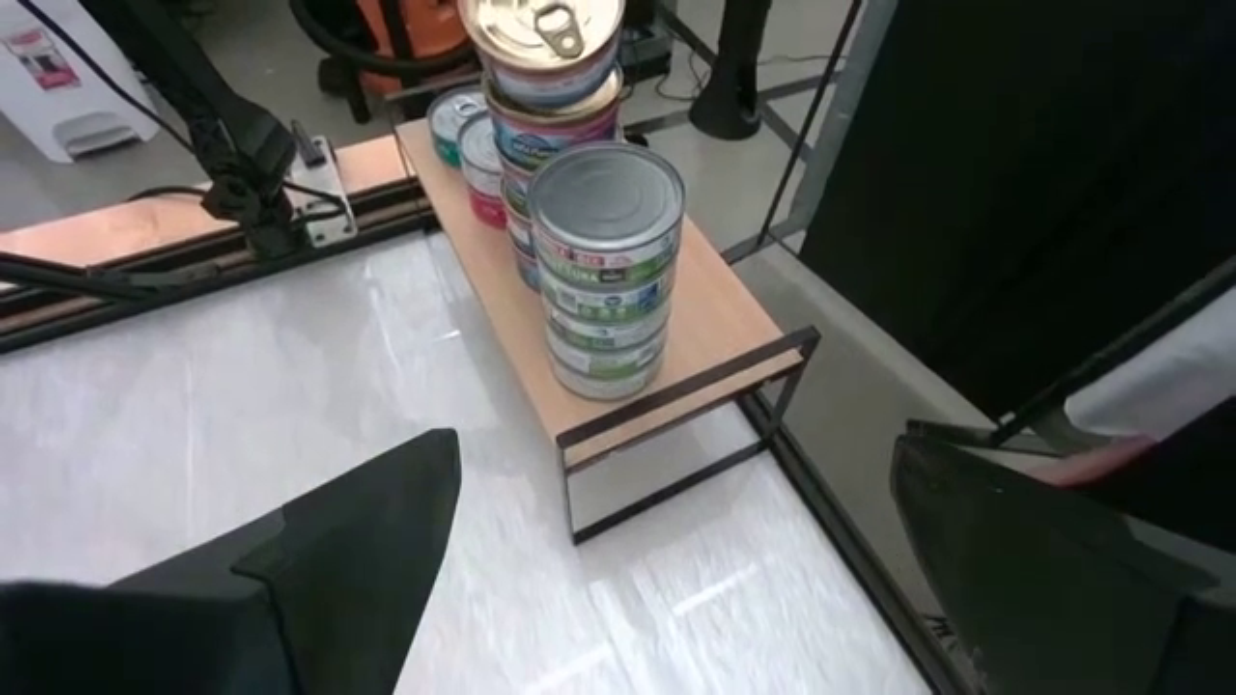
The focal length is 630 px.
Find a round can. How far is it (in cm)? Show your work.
Pixel: (607, 192)
Edges: (530, 214), (682, 214)
Size in the image = 682 - 530 = 152 px
Physical size ≈ 8.0 cm
Depth = focal length · physical size / size in the image = 630 · 8.0 / 152 = 33.2 cm
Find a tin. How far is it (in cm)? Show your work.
Pixel: (533, 132)
Edges: (494, 127), (617, 114)
Size in the image = √((617 - 494)² + (127 - 114)²) = 124 px
Physical size ≈ 7.5 cm
Depth = focal length · physical size / size in the image = 630 · 7.5 / 124 = 38.1 cm
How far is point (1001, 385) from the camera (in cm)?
147.1
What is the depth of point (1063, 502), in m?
0.079
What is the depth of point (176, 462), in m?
0.559
